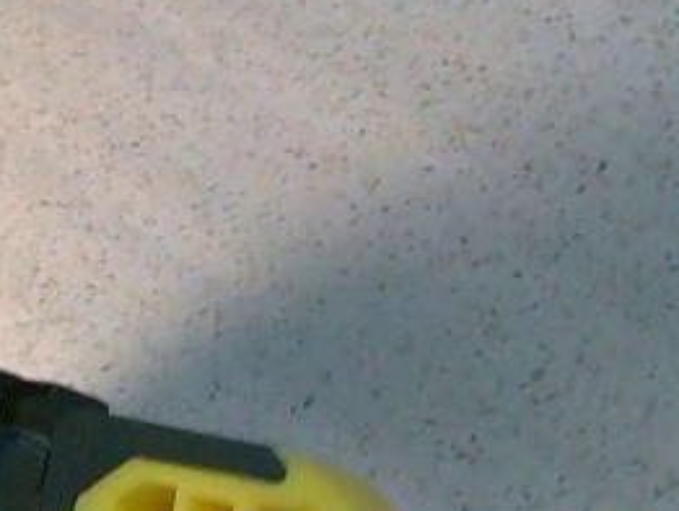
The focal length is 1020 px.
The camera is separated from the spot at pixel (203, 294) by 43 centimeters.
The Euclidean distance from the spot at pixel (221, 351) to the spot at pixel (418, 250) measures 9 centimeters.
Judging by eye, the spot at pixel (371, 89) is 45 centimeters from the camera.
The direct distance between the spot at pixel (444, 14) and the spot at pixel (574, 294) works out to 14 centimeters.
distance from the spot at pixel (203, 294) to the spot at pixel (371, 89) is roughly 12 centimeters
The camera sees the spot at pixel (444, 14) at a depth of 45 centimeters.
